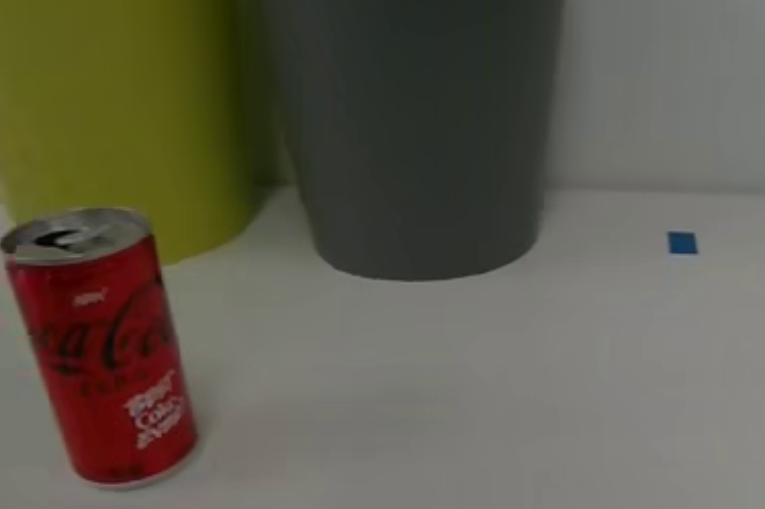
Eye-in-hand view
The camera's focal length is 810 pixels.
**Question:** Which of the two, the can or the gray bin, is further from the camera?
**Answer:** Looks like the gray bin.

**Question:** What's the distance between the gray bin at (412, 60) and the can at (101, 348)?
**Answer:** About 22.4 centimetres, straight-line.

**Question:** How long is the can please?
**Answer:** Probably 10.9 centimetres.

